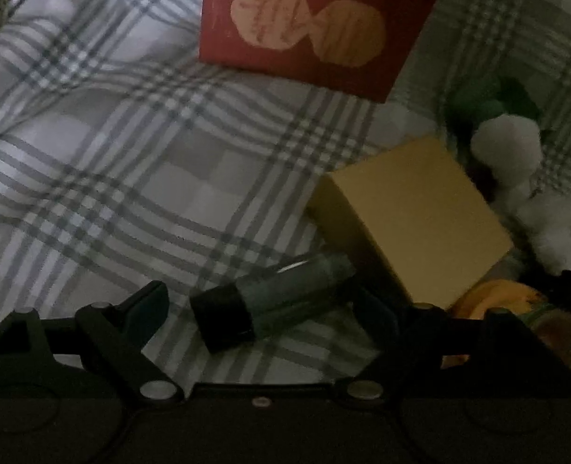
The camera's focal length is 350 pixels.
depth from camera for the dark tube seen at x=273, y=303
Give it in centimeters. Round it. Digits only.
13
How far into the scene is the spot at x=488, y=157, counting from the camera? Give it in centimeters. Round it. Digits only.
21
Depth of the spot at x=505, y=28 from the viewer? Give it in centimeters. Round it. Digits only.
19
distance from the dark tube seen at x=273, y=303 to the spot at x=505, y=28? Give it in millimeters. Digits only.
258
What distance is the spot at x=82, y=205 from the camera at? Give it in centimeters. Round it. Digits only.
15
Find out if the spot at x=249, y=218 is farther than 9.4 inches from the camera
No.
